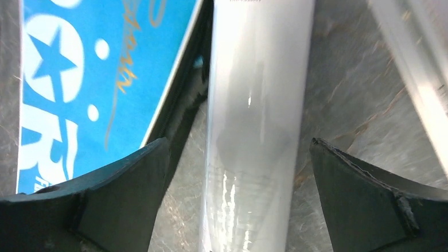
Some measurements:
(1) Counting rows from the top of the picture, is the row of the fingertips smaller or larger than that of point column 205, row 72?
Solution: larger
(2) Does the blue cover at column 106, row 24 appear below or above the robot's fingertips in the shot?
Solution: above
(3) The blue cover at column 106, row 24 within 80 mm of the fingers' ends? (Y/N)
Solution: N
